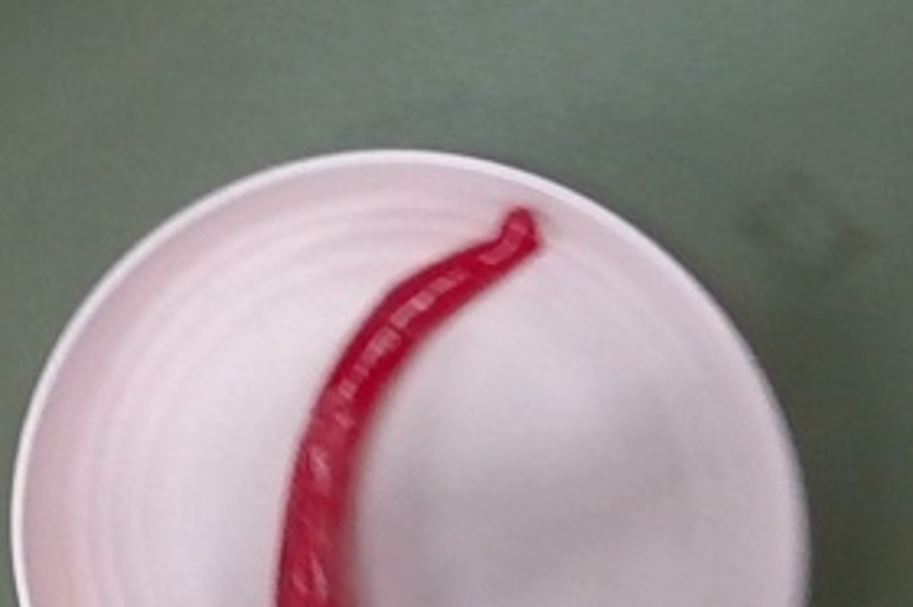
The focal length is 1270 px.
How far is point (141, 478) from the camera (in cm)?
33.9
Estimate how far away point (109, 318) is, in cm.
32.4
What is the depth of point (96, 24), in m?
0.336
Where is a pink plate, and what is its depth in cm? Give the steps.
Pixel: (582, 491)
Opposite edges: (14, 540), (803, 540)
Span in pixels = 803 − 14 = 789 px
True span ≈ 19.9 cm
Depth = focal length × true span ÷ span in pixels = 1270 × 19.9 ÷ 789 = 32.0 cm
